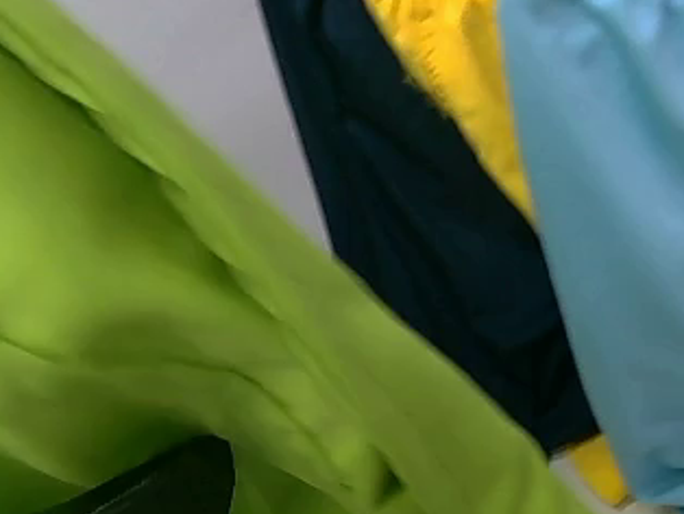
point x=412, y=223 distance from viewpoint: 56.1 cm
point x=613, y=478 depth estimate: 56.2 cm
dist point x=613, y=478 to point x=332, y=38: 34.2 cm
